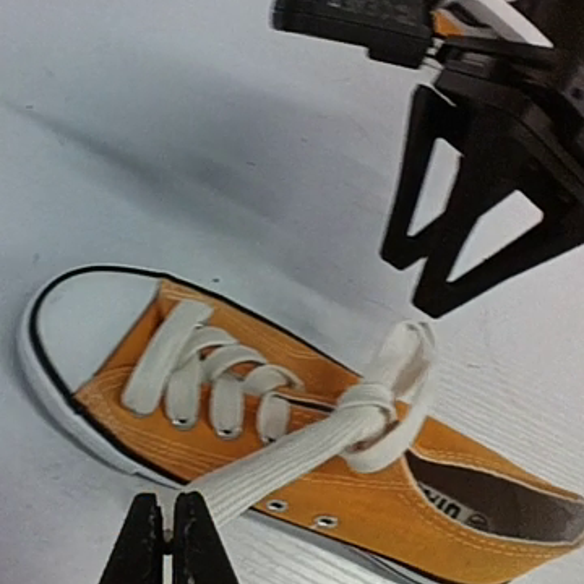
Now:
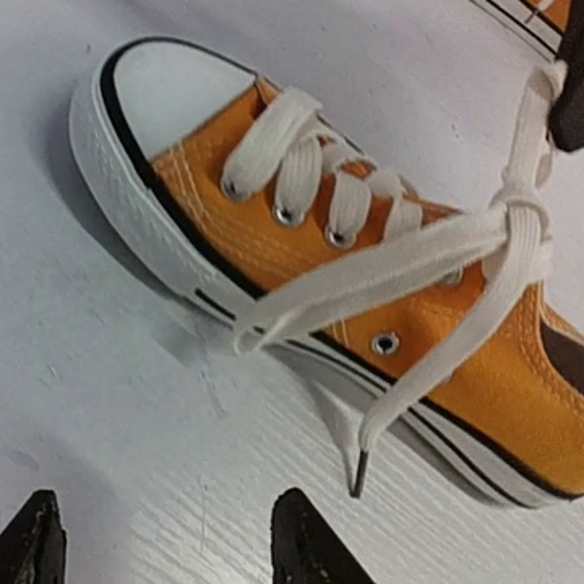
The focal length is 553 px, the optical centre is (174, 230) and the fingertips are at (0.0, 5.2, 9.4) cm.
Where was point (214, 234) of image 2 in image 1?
[132, 443]
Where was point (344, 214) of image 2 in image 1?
[223, 417]
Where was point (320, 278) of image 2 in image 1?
[216, 476]
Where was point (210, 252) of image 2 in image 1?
[134, 455]
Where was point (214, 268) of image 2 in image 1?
[139, 464]
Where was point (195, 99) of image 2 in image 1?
[104, 330]
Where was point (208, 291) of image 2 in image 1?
[145, 474]
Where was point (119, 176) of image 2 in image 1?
[57, 402]
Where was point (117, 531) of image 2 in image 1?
out of view
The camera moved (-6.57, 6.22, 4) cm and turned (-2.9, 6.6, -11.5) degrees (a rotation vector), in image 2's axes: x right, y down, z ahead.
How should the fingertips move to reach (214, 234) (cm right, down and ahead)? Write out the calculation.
Match in image 1: (132, 443)
Lens distortion: significant, but it mostly cancels in the depth
With the camera's turn undone = (132, 443) rotated by (2.9, -6.6, 11.5) degrees = (30, 396)
Shift in x = 30 − 214 = -184 px
Pixels from centre = 30 − 174 = -144 px
Depth = (focal length × move right − pixels from centre × move ahead) ÷ shift = (553 × (-6.57) − (-144) × 4) ÷ (-184) = (-3633.21 − (-576)) ÷ (-184) = -3057.21 ÷ (-184) = 16.6 cm
Right of the camera = (x − centre x) × depth ÷ focal length = (214 − 174) × 16.6 ÷ 553 = 1.2 cm
Down from the camera = (y − centre y) × depth ÷ focal length = (234 − 230) × 16.6 ÷ 553 = 0.1 cm
Offset = (right, down, depth) − fingertips = (1.2, 0.1, 16.6) − (0.0, 5.2, 9.4) = (1.2, -5.1, 7.2) cm
If I closed now, would that point be between the fingertips? no
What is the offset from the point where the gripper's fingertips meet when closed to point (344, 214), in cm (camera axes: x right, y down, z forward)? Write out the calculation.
Match in image 1: (223, 417)
Lens distortion: small
With the camera's turn undone = (223, 417) rotated by (2.9, -6.6, 11.5) degrees = (124, 386)
Shift in x = 124 − 344 = -220 px
Pixels from centre = 124 − 174 = -50 px
Depth = (focal length × move right − pixels from centre × move ahead) ÷ shift = (553 × (-6.57) − (-50) × 4) ÷ (-220) = (-3633.21 − (-200)) ÷ (-220) = -3433.21 ÷ (-220) = 15.6 cm
Right of the camera ≈ 5.0 cm
Down from the camera ≈ -0.5 cm
Offset = (right, down, depth) − fingertips = (5.0, -0.5, 15.6) − (0.0, 5.2, 9.4) = (5.0, -5.7, 6.2) cm
If I closed now, would that point be between the fingertips? no
